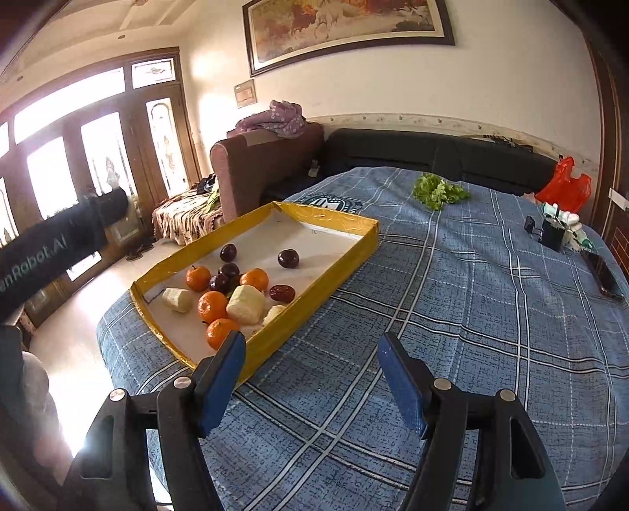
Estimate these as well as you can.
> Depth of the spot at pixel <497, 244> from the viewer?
It's 321 mm away.
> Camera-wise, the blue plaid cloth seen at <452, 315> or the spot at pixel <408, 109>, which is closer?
That's the blue plaid cloth seen at <452, 315>.
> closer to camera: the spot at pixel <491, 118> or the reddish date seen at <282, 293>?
The reddish date seen at <282, 293> is closer.
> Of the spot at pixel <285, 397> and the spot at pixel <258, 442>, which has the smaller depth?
That would be the spot at pixel <258, 442>.
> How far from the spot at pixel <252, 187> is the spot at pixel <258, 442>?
Roughly 1502 mm.
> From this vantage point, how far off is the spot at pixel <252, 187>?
About 1454 mm from the camera.
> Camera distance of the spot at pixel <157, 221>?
It's roughly 2254 mm from the lens.
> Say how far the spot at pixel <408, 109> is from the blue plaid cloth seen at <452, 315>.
Approximately 1766 mm.
